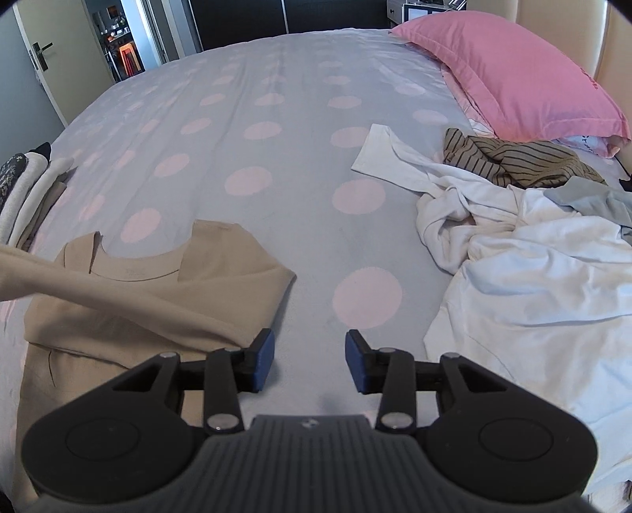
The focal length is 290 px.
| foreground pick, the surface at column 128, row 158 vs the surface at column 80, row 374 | surface at column 80, row 374 |
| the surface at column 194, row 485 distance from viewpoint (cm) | 3.7 |
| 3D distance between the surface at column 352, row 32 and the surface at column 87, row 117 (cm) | 119.7 |
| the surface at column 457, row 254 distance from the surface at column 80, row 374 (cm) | 46.4 |
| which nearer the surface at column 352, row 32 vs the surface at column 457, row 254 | surface at column 457, row 254 |
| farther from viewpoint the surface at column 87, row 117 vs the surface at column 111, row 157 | surface at column 87, row 117 |
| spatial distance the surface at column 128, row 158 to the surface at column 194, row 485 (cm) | 69.1 |
